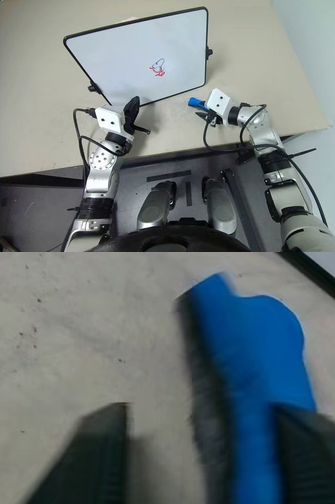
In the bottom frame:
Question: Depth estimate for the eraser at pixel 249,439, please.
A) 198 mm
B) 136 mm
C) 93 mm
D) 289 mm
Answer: C

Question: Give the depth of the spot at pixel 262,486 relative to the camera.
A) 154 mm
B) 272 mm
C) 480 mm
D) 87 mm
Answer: D

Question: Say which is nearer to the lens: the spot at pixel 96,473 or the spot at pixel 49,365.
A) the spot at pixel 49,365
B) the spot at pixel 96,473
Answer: B

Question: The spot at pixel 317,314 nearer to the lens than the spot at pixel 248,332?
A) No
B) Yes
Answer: A

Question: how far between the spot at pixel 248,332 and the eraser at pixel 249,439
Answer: 27 mm.

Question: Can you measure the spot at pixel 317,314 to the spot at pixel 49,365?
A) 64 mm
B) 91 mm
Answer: B

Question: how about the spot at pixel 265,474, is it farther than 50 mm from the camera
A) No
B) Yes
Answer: B

